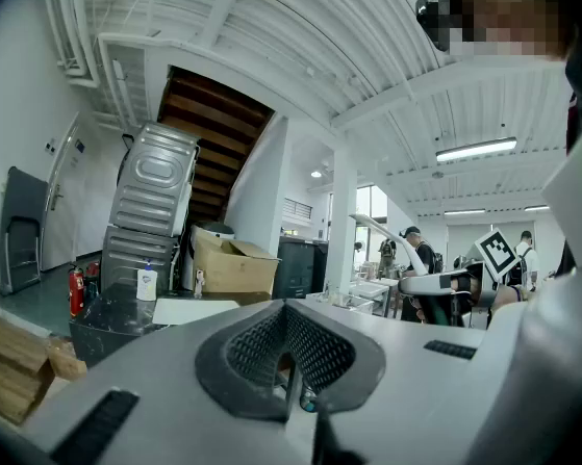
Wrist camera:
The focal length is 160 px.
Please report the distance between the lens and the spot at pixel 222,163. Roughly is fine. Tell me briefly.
1.9 meters from the camera.
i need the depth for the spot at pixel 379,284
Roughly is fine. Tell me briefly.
About 2.3 meters.
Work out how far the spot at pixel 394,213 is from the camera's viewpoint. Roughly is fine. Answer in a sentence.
I'd say 5.9 meters.
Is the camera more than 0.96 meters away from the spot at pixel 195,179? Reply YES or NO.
YES
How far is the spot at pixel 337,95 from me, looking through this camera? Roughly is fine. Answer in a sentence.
That's 1.4 meters.
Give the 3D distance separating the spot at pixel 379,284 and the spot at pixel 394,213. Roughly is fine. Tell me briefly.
Close to 4.8 meters.
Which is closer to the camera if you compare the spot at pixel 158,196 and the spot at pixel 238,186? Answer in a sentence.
The nearer one is the spot at pixel 158,196.
